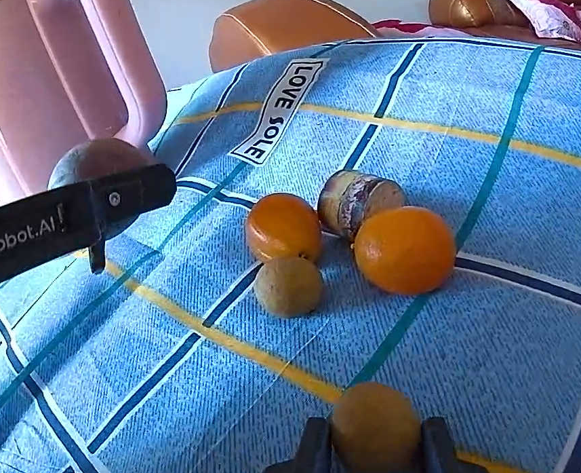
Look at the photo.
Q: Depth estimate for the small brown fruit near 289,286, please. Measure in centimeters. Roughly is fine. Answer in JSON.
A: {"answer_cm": 16}
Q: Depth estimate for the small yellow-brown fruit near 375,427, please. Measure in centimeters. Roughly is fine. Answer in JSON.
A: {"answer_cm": 10}
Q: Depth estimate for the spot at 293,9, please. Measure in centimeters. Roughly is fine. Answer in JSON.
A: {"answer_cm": 102}
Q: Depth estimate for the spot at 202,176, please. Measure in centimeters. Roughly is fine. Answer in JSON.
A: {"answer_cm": 28}
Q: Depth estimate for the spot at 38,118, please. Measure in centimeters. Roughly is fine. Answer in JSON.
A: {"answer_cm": 25}
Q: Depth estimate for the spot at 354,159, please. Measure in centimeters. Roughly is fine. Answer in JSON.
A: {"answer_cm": 24}
